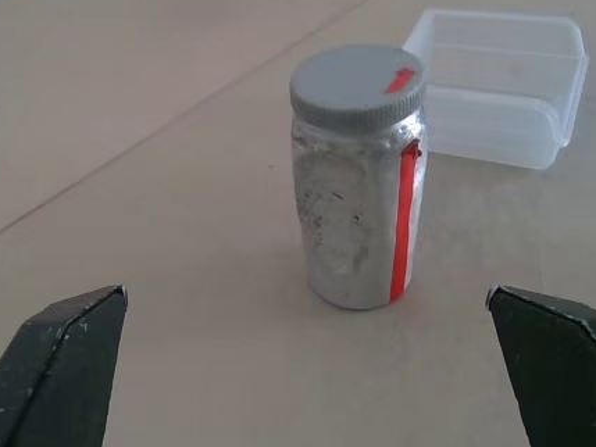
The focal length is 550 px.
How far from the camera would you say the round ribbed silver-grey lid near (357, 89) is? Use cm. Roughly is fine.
I'd estimate 20 cm.

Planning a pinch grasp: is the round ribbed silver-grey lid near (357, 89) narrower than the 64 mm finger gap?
yes

